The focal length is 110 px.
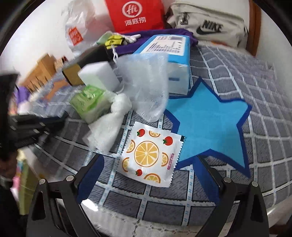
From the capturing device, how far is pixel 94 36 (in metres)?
0.354

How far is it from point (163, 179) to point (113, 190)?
0.055 meters

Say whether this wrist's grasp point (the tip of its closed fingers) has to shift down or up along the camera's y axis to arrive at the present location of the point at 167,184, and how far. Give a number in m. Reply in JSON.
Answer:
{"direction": "down", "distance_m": 0.024}

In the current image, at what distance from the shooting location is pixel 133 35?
0.365 m

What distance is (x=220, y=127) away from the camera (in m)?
0.118

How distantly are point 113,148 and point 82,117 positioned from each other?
6.5cm

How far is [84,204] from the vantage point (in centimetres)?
9.3

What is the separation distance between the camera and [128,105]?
146 mm

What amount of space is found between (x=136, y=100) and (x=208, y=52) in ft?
0.827

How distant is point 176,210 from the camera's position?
0.265 feet

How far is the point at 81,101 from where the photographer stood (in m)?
0.152

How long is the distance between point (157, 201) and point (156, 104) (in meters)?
0.114

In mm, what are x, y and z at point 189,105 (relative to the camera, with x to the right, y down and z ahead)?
(57, -26, 148)

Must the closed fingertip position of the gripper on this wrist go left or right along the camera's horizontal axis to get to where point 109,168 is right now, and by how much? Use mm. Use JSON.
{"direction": "left", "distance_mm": 47}

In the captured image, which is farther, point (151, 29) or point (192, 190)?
point (151, 29)

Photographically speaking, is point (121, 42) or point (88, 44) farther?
point (88, 44)

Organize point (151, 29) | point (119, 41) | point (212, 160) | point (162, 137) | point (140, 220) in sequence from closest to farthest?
point (140, 220)
point (212, 160)
point (162, 137)
point (119, 41)
point (151, 29)

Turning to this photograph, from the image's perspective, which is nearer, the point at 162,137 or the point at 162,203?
the point at 162,203

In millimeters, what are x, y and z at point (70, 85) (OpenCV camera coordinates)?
(-229, -114, 256)

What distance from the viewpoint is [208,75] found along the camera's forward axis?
0.182m

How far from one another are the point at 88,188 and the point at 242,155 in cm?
15.9

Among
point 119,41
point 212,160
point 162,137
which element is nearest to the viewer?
point 212,160

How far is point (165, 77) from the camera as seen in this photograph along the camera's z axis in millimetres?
115

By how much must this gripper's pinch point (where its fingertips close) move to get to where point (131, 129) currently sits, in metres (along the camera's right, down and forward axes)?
(-0.023, -0.030, 0.014)

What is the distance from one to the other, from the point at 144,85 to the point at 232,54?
1.151 feet

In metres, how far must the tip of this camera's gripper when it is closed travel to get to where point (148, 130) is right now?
0.029

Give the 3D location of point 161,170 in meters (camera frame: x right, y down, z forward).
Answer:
(0.013, 0.048, 0.108)
